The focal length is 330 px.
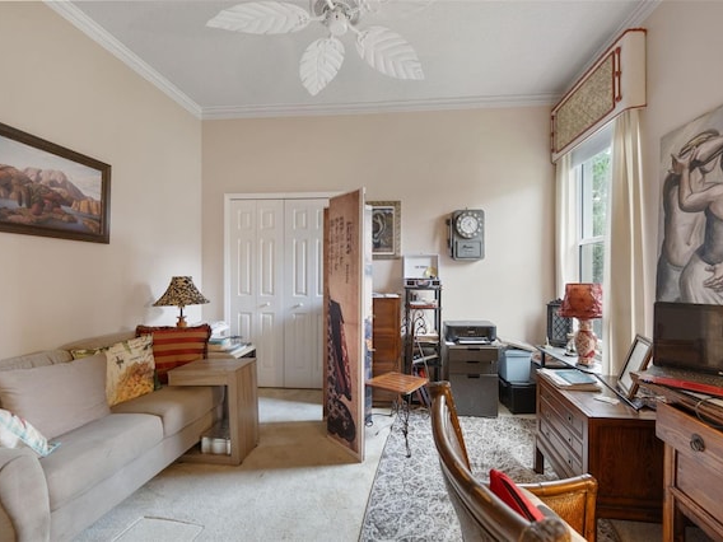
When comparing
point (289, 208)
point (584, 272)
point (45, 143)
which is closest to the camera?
point (45, 143)

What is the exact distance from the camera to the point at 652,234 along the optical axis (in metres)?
2.02

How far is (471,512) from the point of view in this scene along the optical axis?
601 mm

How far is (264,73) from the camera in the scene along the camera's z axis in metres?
3.09

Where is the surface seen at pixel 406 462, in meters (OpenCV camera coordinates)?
(0.33, 1.36, 2.32)

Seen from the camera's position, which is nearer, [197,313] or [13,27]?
[13,27]

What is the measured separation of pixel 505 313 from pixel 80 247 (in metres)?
3.76

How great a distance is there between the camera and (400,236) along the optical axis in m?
3.57

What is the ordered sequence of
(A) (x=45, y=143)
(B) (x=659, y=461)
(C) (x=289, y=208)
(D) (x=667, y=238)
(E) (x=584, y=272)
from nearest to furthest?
1. (B) (x=659, y=461)
2. (D) (x=667, y=238)
3. (A) (x=45, y=143)
4. (E) (x=584, y=272)
5. (C) (x=289, y=208)

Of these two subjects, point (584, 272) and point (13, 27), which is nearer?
point (13, 27)

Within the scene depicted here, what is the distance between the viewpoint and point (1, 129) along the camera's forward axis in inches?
79.8

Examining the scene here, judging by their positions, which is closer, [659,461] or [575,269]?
[659,461]

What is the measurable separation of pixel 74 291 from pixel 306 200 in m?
2.14

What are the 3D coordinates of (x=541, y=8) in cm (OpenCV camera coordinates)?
(124, -181, 220)

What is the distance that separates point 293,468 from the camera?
2.28 m

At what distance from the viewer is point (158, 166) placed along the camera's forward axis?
3.31 meters

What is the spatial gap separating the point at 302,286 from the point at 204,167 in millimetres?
1829

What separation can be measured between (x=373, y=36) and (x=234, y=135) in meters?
2.73

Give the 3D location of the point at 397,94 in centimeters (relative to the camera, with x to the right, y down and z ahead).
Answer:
(38, -182, 338)

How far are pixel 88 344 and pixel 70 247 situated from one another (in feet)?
2.36

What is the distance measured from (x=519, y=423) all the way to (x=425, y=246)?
1.90 m

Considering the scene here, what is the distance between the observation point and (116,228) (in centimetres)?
284

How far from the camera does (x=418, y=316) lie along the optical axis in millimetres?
3496
